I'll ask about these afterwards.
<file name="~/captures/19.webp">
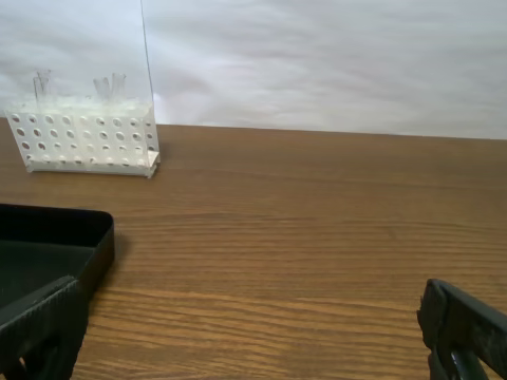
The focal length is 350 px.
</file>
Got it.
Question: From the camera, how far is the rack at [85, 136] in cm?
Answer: 44.7

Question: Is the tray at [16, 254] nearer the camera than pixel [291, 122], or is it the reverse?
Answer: tray at [16, 254]

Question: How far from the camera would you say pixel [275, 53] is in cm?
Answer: 56.0

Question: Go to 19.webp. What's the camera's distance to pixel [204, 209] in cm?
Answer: 41.6

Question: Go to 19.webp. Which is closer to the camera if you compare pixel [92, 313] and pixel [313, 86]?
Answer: pixel [92, 313]

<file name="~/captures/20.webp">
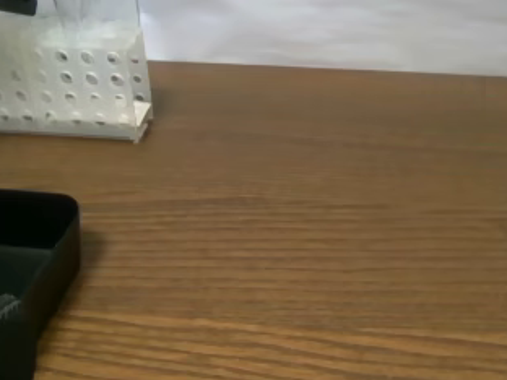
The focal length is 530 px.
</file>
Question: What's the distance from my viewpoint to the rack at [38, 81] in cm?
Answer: 45.9

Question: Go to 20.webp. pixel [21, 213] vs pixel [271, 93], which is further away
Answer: pixel [271, 93]

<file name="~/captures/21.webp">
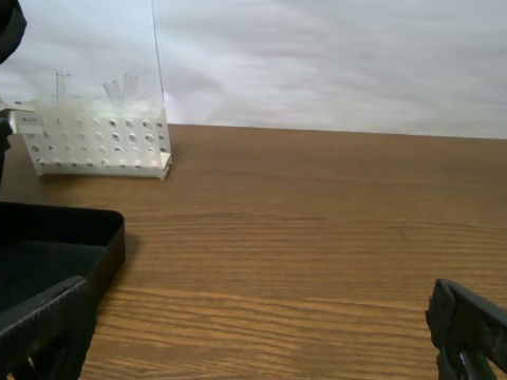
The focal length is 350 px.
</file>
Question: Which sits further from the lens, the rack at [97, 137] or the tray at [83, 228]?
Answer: rack

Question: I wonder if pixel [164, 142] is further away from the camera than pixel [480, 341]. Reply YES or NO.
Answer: YES

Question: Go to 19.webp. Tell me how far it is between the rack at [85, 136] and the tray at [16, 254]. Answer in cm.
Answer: 17.1

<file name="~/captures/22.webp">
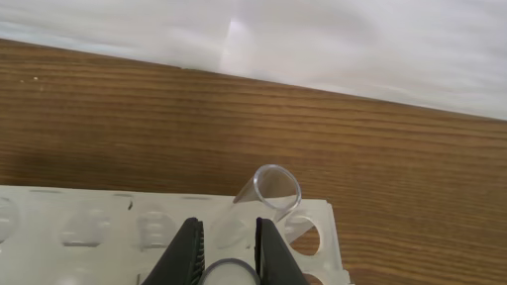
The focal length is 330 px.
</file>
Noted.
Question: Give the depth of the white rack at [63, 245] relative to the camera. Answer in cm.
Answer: 11.5

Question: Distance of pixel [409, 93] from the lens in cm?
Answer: 31.8

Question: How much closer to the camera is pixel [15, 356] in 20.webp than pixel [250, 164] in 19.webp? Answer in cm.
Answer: 41.5

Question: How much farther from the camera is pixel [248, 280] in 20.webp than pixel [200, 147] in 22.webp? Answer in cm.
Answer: 8.8

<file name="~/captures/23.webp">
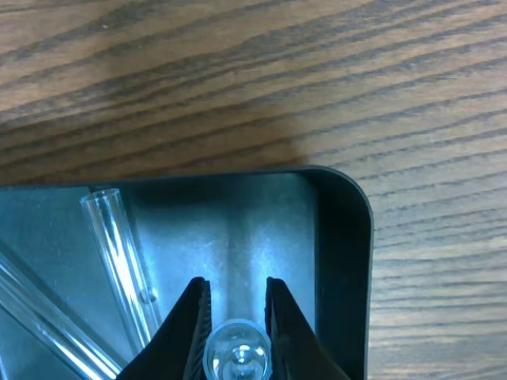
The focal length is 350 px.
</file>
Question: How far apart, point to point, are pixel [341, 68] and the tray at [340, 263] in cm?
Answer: 8.4

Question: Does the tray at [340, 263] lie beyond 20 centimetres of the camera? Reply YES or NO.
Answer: NO

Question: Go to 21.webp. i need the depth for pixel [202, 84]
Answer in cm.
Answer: 59.9

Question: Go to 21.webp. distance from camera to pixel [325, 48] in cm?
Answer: 54.9

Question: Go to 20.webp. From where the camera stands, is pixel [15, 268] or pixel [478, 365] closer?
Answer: pixel [478, 365]

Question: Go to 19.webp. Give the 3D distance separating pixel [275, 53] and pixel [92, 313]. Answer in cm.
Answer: 45.7

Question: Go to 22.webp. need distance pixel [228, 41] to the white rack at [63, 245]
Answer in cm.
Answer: 20.3

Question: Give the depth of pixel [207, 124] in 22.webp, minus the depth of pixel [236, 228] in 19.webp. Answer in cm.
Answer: -12.3

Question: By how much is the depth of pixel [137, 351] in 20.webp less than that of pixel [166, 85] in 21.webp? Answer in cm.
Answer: 30.6

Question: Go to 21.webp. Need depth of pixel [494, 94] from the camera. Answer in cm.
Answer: 56.3

